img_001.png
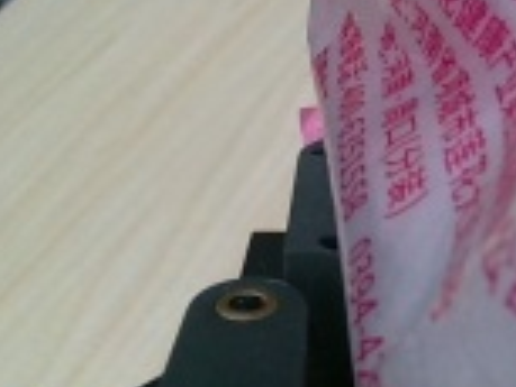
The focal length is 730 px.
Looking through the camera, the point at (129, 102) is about 326 mm away.
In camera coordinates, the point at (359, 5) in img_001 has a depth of 101 mm.
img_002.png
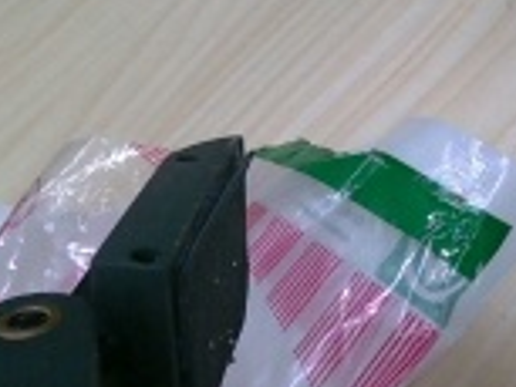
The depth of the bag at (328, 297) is 136 mm.
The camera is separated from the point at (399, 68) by 224 mm.
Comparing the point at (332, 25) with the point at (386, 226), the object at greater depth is the point at (332, 25).
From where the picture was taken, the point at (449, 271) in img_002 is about 127 mm away.
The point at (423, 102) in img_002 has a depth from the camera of 213 mm.
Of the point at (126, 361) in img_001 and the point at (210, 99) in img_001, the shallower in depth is the point at (126, 361) in img_001.
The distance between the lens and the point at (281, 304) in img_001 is 81 mm.
